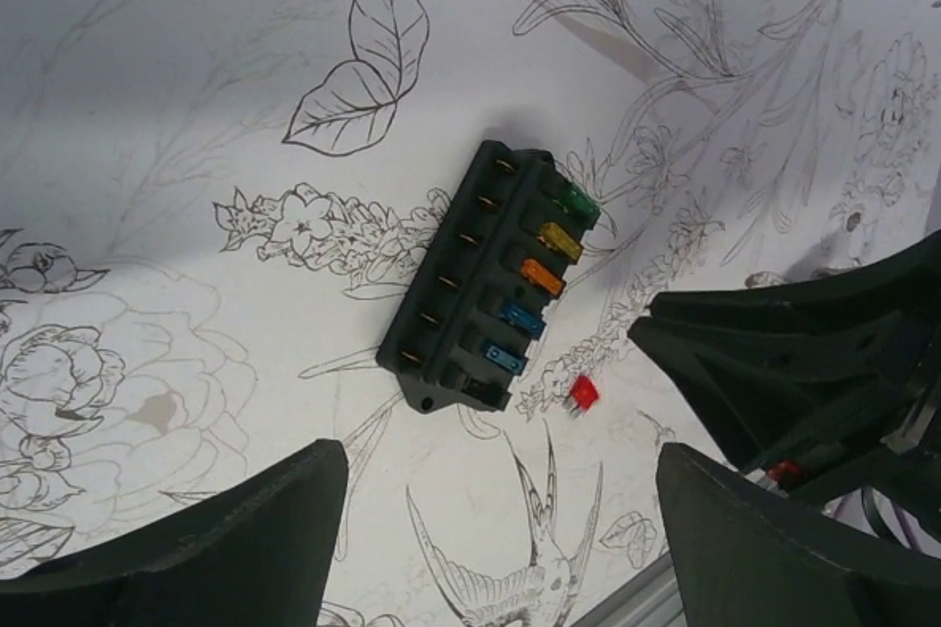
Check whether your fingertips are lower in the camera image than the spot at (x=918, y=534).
no

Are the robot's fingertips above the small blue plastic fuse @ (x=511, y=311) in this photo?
no

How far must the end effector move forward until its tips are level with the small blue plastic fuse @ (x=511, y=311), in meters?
0.077 m

